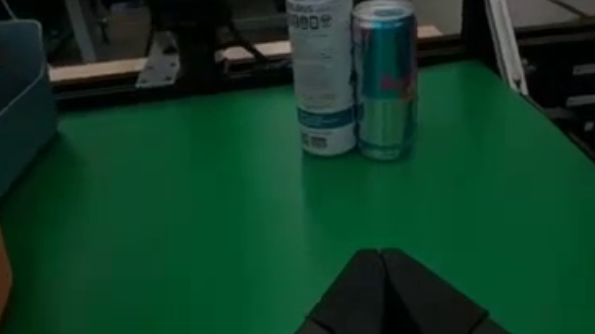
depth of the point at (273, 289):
0.361 m
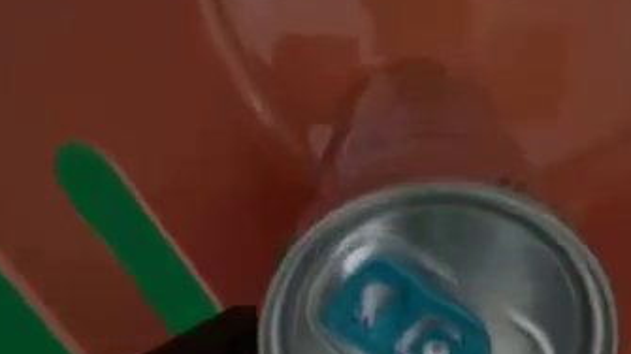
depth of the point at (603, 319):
0.088 m
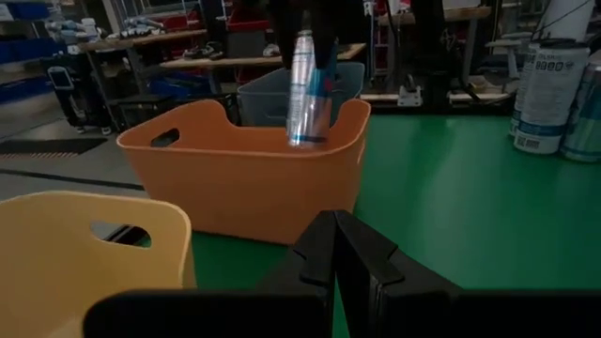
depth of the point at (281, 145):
0.457 m
